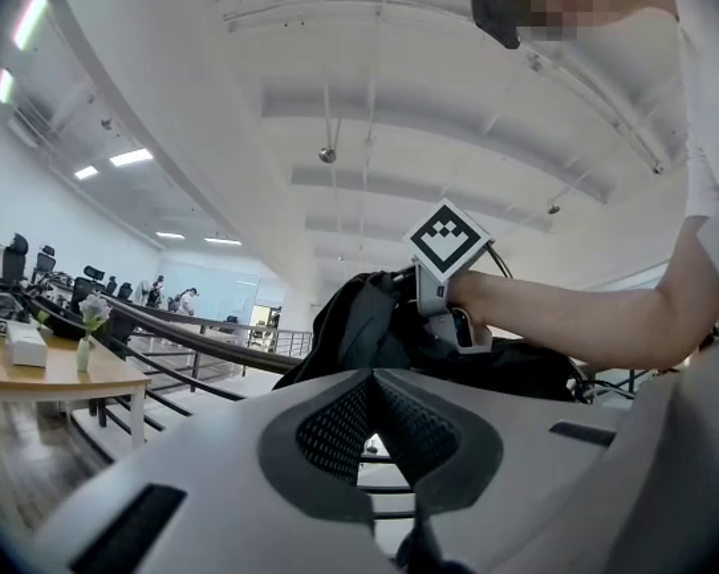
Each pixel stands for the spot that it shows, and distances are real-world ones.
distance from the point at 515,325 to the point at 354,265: 6.49 m
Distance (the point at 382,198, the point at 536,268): 3.95 m
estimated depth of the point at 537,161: 1.88 m
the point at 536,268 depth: 3.75 m
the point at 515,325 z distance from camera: 0.18 m
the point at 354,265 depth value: 6.62 m
